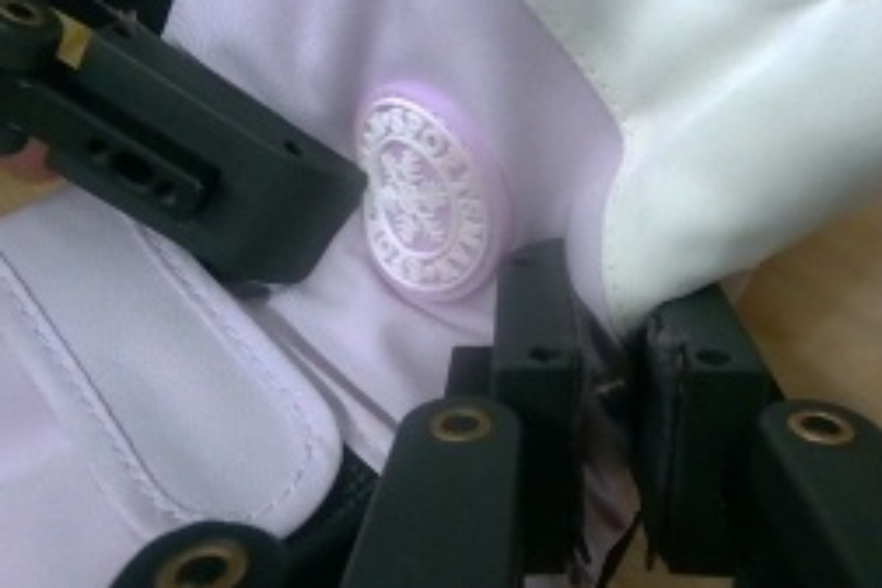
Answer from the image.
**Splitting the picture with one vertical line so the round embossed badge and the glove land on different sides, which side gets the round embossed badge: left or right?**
left

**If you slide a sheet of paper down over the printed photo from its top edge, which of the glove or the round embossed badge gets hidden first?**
the glove

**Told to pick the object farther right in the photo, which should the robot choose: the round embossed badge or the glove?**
the glove

